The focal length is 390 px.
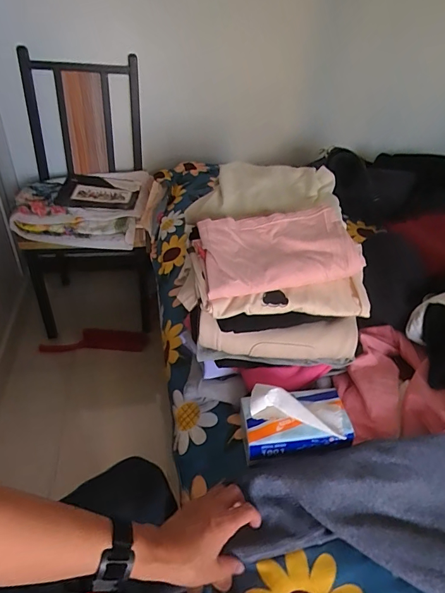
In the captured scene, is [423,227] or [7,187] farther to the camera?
[7,187]

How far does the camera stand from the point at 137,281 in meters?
1.85

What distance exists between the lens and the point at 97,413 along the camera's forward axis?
1565 millimetres

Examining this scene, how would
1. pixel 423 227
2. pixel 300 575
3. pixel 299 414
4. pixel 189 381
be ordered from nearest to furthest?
pixel 300 575
pixel 299 414
pixel 189 381
pixel 423 227

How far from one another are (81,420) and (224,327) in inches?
46.92

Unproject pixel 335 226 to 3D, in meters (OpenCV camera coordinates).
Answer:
(0.189, -0.118, 0.651)

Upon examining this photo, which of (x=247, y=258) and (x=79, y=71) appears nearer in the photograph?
(x=247, y=258)

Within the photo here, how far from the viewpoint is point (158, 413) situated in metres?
1.58

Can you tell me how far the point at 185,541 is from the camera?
1.493 ft

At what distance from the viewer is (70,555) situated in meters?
0.39

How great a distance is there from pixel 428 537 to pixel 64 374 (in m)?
1.30

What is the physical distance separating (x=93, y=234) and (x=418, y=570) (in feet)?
3.73

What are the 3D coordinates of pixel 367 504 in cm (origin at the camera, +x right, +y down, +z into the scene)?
(19.3, 27.7, 51.6)

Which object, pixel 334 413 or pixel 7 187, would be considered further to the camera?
pixel 7 187

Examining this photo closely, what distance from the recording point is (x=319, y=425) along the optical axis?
1.874 feet

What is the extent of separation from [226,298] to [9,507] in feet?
1.21

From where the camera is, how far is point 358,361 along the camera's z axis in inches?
27.37

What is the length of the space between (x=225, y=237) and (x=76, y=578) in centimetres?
49.1

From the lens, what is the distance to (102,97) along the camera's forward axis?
4.815ft

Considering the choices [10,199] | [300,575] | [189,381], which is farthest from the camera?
[10,199]

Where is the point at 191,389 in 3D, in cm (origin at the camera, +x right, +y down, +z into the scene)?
(-5.4, 16.3, 68.5)

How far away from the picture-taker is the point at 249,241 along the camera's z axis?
656 mm

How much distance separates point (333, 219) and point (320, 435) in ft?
1.15
